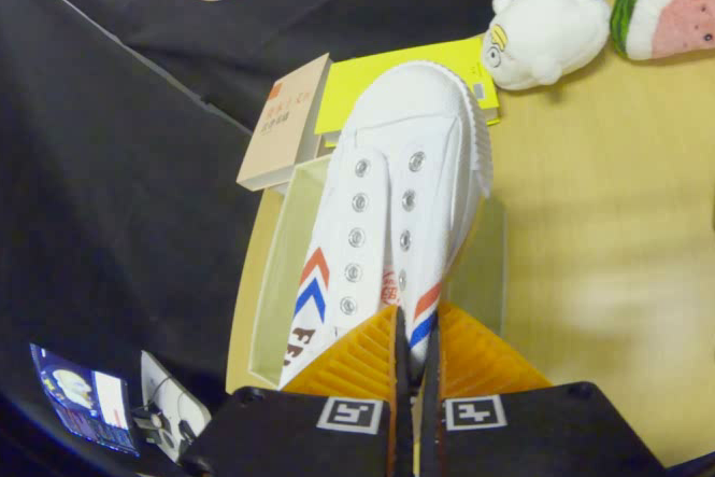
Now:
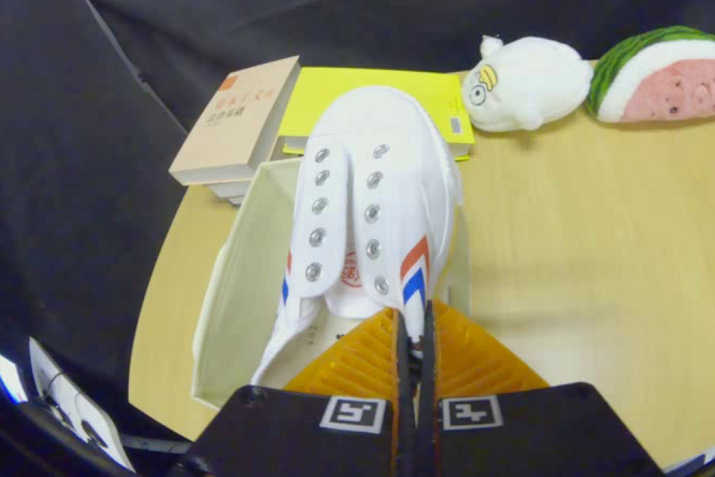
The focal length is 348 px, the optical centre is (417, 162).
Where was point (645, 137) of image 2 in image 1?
[686, 70]
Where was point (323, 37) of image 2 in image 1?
[352, 27]
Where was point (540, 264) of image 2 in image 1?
[571, 225]
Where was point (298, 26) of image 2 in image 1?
[326, 23]
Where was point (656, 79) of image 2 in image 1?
[677, 7]
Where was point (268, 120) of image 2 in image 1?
[307, 120]
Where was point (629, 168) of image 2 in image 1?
[667, 111]
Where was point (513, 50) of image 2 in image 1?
[519, 3]
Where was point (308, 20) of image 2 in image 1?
[332, 16]
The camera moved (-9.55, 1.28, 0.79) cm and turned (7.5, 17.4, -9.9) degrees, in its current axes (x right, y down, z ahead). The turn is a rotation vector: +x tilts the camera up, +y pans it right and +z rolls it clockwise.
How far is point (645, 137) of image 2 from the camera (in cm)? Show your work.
Same point in image 1: (686, 70)
Lens distortion: too large to triangulate
Estimated depth ~ 44.1 cm
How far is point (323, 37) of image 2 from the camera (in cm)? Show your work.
Same point in image 1: (352, 27)
Lens distortion: too large to triangulate
Estimated depth ~ 64.3 cm
